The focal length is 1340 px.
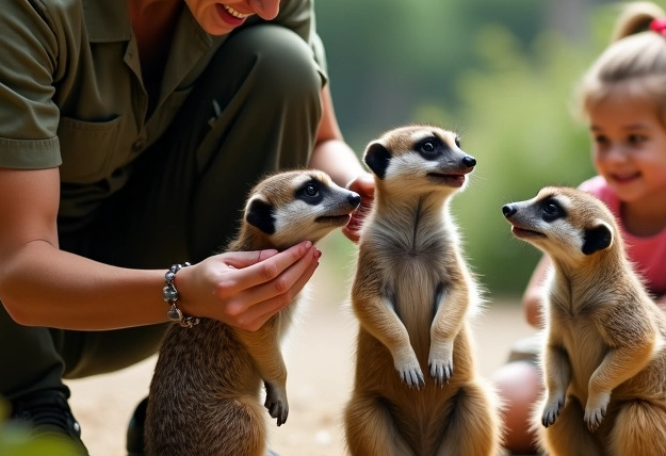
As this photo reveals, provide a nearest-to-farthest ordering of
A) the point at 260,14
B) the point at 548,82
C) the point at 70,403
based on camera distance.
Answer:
the point at 260,14 → the point at 70,403 → the point at 548,82

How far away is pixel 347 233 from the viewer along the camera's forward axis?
3.53 m

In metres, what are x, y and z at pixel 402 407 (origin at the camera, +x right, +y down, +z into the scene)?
(0.17, 0.44, 3.31)

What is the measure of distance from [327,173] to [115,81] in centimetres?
72

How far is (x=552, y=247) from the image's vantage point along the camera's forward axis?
3352mm

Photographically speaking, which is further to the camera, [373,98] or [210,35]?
[373,98]

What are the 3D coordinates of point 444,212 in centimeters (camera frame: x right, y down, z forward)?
(29, -4, 347)

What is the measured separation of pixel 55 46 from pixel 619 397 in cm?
159

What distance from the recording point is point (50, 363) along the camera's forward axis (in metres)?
3.53

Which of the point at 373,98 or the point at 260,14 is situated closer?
the point at 260,14

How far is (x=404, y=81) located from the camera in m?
22.5

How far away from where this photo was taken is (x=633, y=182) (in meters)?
4.12

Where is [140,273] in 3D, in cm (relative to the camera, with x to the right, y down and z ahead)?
(-42, 10, 302)

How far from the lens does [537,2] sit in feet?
72.7

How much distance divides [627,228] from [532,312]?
0.51 meters

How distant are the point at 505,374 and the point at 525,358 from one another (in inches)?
7.6

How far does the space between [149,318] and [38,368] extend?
569 millimetres

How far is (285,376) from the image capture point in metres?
3.31

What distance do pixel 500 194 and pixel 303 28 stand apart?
666 cm

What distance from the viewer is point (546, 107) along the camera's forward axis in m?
10.3

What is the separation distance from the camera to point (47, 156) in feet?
9.98

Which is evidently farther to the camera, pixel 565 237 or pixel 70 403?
pixel 70 403

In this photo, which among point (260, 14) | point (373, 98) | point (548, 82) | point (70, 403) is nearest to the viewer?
point (260, 14)
